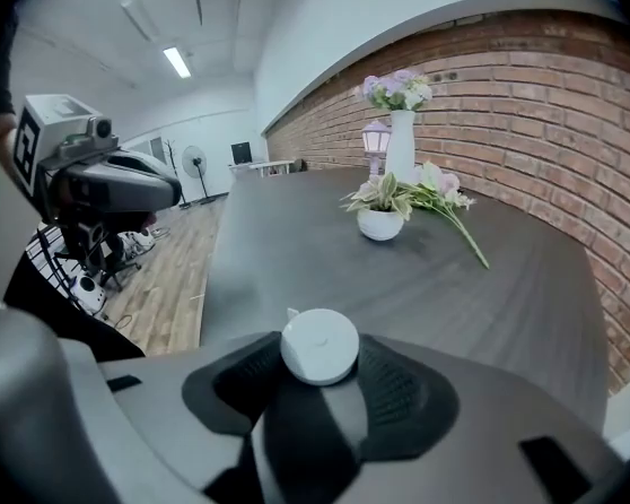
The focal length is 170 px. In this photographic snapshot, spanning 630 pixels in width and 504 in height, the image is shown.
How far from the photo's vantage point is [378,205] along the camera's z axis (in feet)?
0.636

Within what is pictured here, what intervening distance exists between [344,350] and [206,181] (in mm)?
4881

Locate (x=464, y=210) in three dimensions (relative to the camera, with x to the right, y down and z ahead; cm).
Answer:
(33.9, -9.4, 30.5)

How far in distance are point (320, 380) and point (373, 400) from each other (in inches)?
1.26

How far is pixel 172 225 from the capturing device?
2690mm

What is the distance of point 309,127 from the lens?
1493 mm

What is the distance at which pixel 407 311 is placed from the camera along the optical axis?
12.5cm

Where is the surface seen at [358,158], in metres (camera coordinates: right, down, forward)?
(0.283, -0.614, 1.020)

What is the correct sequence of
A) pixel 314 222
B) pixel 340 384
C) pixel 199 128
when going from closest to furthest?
pixel 340 384 < pixel 314 222 < pixel 199 128

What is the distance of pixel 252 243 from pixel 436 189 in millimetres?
356

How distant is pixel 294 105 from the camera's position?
62.21 inches

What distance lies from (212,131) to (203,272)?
3.823 m

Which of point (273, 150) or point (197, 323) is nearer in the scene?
point (197, 323)

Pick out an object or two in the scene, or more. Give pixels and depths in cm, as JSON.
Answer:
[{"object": "small round white tape measure", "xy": [321, 346], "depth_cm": 9.5}]

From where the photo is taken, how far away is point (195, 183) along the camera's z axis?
361.9cm

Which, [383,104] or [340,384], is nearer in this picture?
[340,384]

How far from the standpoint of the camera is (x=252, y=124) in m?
3.454

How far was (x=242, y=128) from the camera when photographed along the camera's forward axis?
11.235 ft
